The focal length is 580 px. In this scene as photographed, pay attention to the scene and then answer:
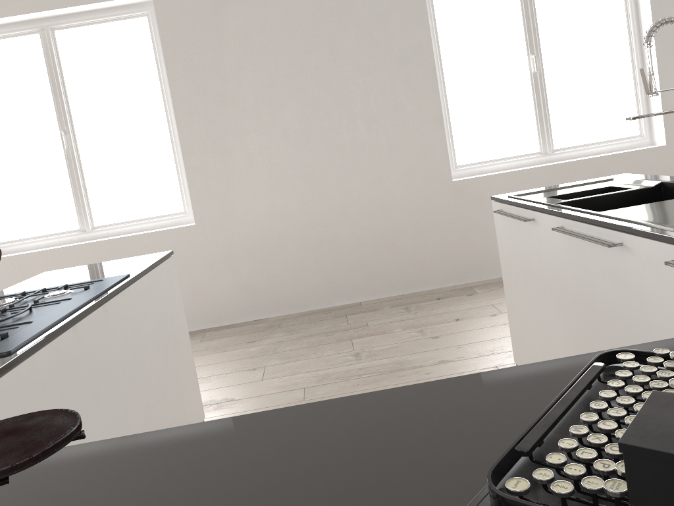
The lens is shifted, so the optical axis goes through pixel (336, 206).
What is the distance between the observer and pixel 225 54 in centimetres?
444

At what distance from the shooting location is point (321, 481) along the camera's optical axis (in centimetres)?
56

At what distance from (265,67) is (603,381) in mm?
4118

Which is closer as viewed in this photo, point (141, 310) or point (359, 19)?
point (141, 310)

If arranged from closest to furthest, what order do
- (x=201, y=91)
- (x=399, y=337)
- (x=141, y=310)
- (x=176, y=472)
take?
1. (x=176, y=472)
2. (x=141, y=310)
3. (x=399, y=337)
4. (x=201, y=91)

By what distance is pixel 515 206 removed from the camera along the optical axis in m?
2.34

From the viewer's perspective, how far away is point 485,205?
4633 millimetres

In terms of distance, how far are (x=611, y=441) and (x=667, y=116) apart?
4850 mm

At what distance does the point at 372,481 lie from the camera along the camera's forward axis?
55 centimetres

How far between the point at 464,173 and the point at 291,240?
1.52 meters

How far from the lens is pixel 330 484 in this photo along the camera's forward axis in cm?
55

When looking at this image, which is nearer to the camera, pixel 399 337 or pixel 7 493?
pixel 7 493

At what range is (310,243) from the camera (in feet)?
15.1

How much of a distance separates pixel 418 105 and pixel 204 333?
2422 mm

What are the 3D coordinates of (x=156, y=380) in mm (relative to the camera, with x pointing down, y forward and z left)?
(622, 2081, 646)

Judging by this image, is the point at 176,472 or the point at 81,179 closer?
the point at 176,472

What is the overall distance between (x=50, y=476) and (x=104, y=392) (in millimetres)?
1038

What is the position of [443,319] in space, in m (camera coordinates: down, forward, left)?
(0.75, 3.83, -0.70)

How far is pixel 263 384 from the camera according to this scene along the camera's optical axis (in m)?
3.22

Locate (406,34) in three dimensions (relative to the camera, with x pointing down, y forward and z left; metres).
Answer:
(-1.33, 4.49, -0.54)

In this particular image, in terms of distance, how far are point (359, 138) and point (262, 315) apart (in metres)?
1.60

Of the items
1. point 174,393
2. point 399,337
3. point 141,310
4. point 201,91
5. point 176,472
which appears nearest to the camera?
point 176,472

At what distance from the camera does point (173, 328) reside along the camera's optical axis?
2.40 meters
